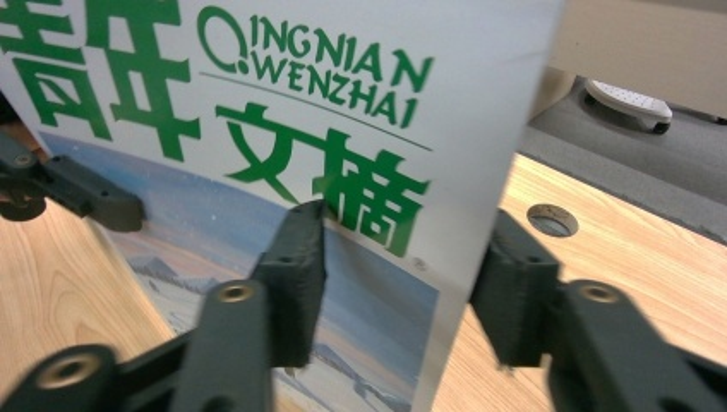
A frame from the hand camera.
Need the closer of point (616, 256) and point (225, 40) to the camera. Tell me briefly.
point (225, 40)

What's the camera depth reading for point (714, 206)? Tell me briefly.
About 127.1 centimetres from the camera.

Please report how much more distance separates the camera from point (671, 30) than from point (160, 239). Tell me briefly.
About 89.7 centimetres.

